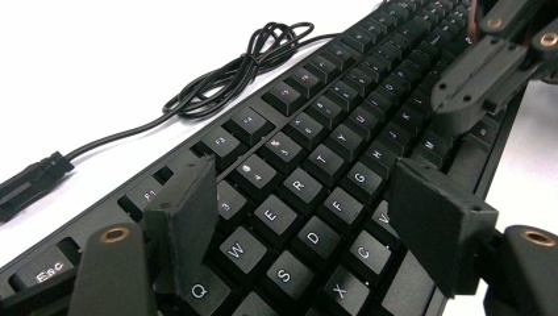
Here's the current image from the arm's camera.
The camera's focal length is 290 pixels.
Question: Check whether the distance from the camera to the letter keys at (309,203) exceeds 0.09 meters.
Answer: yes

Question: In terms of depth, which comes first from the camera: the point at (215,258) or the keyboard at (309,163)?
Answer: point at (215,258)

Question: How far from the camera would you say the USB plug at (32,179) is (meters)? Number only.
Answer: 0.119

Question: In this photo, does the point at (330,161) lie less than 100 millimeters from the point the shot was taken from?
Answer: no

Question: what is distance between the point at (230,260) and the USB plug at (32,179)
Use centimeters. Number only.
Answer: 9.2

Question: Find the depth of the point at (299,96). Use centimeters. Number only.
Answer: 15.6

